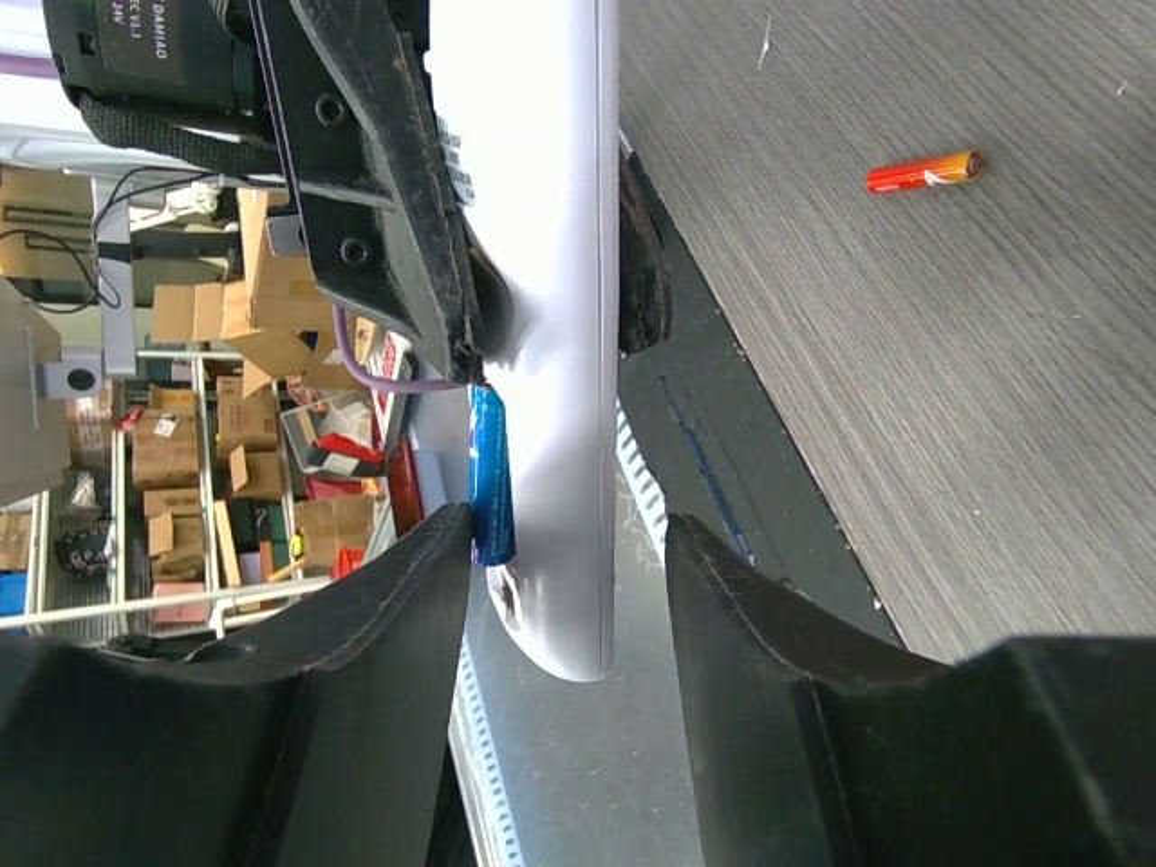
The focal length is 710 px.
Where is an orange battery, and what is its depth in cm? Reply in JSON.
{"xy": [961, 167], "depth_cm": 24.8}
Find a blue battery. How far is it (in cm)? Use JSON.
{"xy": [492, 495], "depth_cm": 13.4}
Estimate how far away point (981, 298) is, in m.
0.254
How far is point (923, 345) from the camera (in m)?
0.274
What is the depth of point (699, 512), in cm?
39.1
